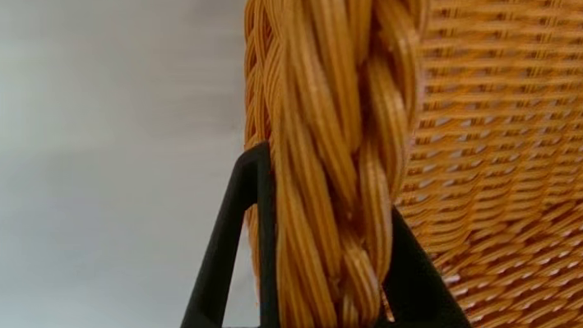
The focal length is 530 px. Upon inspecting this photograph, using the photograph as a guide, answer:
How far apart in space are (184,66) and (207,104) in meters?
0.017

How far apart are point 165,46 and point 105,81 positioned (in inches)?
0.92

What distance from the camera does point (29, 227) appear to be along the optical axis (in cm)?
18.0

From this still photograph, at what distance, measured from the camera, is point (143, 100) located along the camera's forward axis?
7.20 inches

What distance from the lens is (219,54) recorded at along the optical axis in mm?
189

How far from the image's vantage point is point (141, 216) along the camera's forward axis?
0.199 metres

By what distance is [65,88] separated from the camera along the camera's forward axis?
0.169 meters

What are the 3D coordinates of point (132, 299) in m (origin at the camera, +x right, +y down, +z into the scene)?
(-0.065, 0.055, 0.211)

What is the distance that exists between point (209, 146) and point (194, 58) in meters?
0.034

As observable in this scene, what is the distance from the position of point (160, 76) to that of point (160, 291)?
90 millimetres

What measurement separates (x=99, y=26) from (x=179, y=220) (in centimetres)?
7.9

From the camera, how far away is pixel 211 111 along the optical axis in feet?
0.643

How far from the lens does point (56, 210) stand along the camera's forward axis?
0.599 ft

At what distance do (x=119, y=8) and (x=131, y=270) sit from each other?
9.9cm

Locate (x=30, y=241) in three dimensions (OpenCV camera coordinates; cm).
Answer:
(-9.3, 2.7, 18.3)

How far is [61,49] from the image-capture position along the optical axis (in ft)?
0.540

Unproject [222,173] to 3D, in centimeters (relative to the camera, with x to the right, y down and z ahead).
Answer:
(-2.8, 0.4, 20.8)

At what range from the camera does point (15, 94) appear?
0.163m
